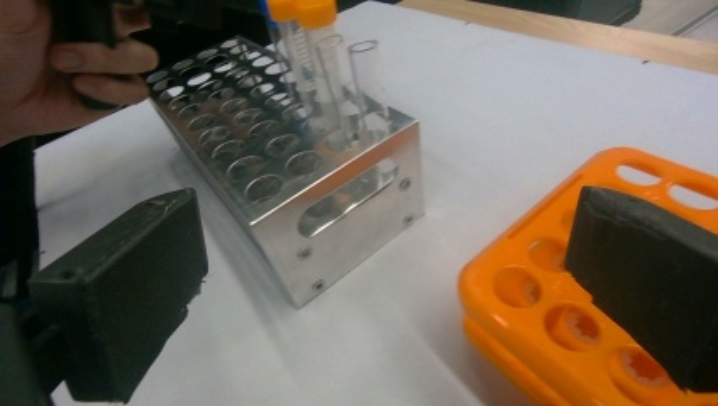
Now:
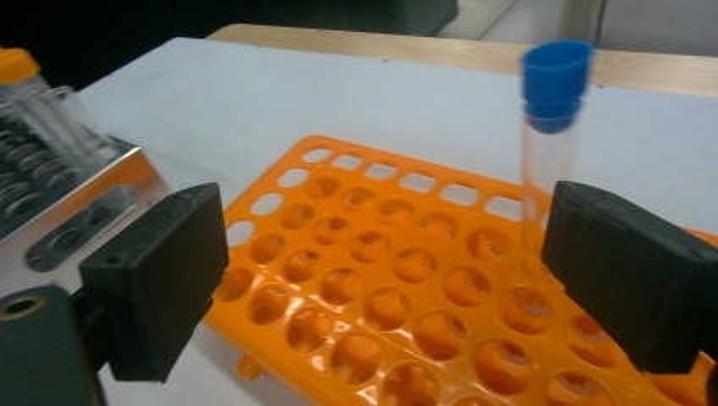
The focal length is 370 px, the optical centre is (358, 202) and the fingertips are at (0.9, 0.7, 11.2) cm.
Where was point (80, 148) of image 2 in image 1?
[335, 109]
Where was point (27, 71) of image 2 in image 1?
[331, 19]
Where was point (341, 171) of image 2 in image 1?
[689, 208]
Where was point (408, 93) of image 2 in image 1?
[692, 109]
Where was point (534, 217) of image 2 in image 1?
out of view
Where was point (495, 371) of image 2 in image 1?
out of view
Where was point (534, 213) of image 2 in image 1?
out of view
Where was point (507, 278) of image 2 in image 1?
out of view
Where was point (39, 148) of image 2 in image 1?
[296, 100]
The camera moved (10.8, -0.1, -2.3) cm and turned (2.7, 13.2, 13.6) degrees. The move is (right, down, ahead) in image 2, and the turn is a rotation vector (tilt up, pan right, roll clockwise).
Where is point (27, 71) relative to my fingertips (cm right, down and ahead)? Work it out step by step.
Same point in image 1: (331, 19)
Lens distortion: small
Without the rotation = (331, 19) rotated by (-2.7, -13.2, -13.6) degrees = (202, 52)
Shift in x = 202 - 27 = 175 px
Pixels from centre = 202 - 358 = -156 px
Depth = (focal length · move right - pixels from centre · move ahead) / shift = (370 · 10.8 - (-156) · (-2.3)) / 175 = (3996 - 358.8) / 175 = 3637.2 / 175 = 20.8 cm
Right of the camera ≈ -18.8 cm
Down from the camera ≈ -7.4 cm
Offset = (right, down, depth) - fingertips = (-18.8, -7.4, 20.8) - (0.9, 0.7, 11.2) = (-19.7, -8.1, 9.6) cm
Is that point where the fingertips would close? no
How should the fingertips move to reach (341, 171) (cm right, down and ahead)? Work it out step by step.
Same point in image 1: (689, 208)
Lens distortion: small
Without the rotation = (689, 208) rotated by (-2.7, -13.2, -13.6) degrees = (555, 166)
Shift in x = 555 - 341 = 214 px
Pixels from centre = 555 - 358 = 197 px
Depth = (focal length · move right - pixels from centre · move ahead) / shift = (370 · 10.8 - 197 · (-2.3)) / 214 = (3996 - (-453.1)) / 214 = 4449.1 / 214 = 20.8 cm
Right of the camera = (x - centre x) · depth / focal length = (341 - 358) · 20.8 / 370 = -1.0 cm
Down from the camera = (y - centre y) · depth / focal length = (171 - 202) · 20.8 / 370 = -1.7 cm
Offset = (right, down, depth) - fingertips = (-1.0, -1.7, 20.8) - (0.9, 0.7, 11.2) = (-1.9, -2.4, 9.6) cm
Is that point where the fingertips would close? no
